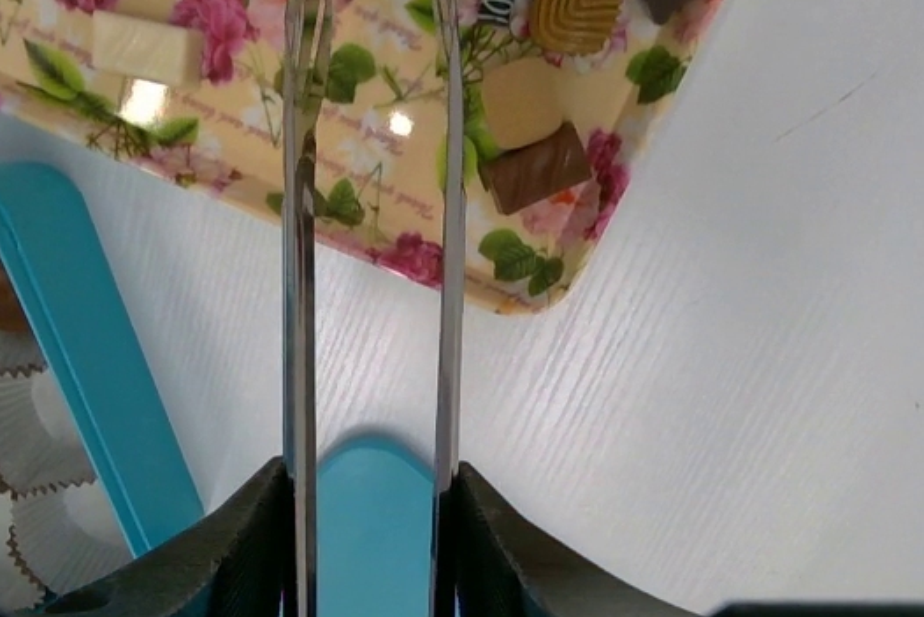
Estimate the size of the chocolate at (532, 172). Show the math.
Real size: about 3.5 cm
Opposite edges: (490, 194), (584, 147)
Size in the image = sqrt((584 - 490)^2 + (194 - 147)^2) = 105 px
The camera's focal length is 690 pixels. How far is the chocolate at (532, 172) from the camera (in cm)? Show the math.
Depth = focal length * real size / size in the image = 690 * 3.5 / 105 = 23.0 cm
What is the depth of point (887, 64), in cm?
23.2
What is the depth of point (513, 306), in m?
0.257
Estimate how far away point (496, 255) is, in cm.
26.4
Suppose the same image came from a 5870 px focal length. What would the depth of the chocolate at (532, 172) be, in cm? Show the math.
Depth = focal length * real size / size in the image = 5870 * 3.5 / 105 = 195.7 cm
